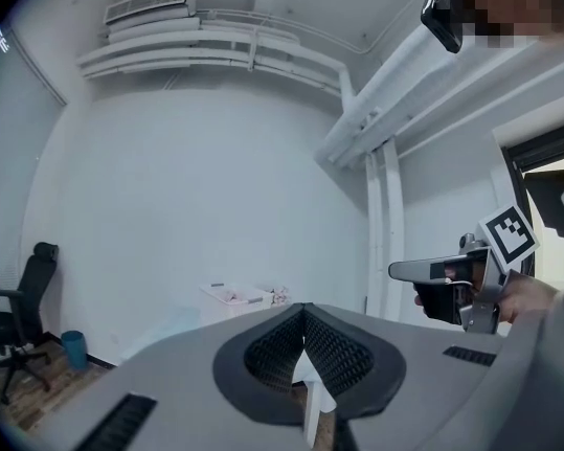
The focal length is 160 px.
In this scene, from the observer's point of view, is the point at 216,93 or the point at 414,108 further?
the point at 216,93

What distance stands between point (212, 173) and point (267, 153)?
0.457 m

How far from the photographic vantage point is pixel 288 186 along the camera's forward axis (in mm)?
1226

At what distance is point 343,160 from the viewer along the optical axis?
1248mm

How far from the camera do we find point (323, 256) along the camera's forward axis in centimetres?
120.0

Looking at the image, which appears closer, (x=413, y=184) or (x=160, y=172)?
(x=413, y=184)

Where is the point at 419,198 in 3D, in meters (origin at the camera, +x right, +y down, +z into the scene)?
(0.874, -0.179, 0.788)

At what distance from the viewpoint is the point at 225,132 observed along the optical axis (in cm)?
118.3

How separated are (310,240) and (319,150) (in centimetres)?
75.4

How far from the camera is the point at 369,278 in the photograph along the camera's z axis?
37.39 inches

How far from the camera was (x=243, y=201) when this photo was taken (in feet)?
3.713

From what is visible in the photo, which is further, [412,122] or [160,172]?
[160,172]

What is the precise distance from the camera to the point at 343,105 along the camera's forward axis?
0.880m

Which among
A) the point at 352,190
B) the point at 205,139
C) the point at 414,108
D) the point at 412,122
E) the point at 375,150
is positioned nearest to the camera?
the point at 414,108

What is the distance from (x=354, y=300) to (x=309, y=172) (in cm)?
118.8

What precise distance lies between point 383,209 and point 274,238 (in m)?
0.796

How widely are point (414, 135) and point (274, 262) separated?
4.412 ft

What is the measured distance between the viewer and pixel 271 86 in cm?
137.0

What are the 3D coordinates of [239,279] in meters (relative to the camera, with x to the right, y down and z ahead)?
(-0.297, 0.370, 1.040)

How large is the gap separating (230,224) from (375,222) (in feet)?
3.261

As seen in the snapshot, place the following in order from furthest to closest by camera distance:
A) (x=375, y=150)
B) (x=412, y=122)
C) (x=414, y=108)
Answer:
1. (x=375, y=150)
2. (x=412, y=122)
3. (x=414, y=108)

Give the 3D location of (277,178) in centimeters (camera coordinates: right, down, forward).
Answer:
(-3.7, -37.1, 121.6)

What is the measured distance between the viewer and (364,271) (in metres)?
1.264
